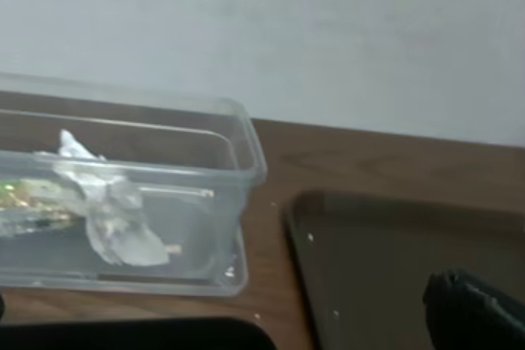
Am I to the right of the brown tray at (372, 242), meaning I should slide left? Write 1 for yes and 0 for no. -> 0
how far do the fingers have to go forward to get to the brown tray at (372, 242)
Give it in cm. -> 27.1 cm
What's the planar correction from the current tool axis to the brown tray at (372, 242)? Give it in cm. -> right 14.7 cm and down 21.3 cm
